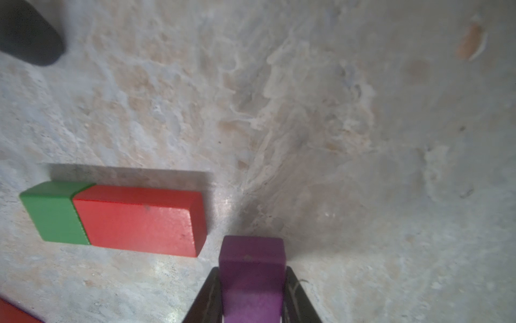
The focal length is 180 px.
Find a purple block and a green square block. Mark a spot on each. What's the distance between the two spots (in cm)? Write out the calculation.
Purple block: at (251, 251), depth ≈ 8.8 cm
Green square block: at (53, 215), depth ≈ 9.5 cm
Gap in the image plane ≈ 10.6 cm
Depth gap = 9.5 − 8.8 = 0.7 cm
Straight-line distance = √(gap in the image plane² + depth gap²) = √(10.6² + 0.7²) = 10.6 cm
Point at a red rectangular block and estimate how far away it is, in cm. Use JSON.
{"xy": [139, 220], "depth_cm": 8.9}
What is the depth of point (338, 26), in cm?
6.4
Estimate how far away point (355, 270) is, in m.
0.102
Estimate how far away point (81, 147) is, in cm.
9.8
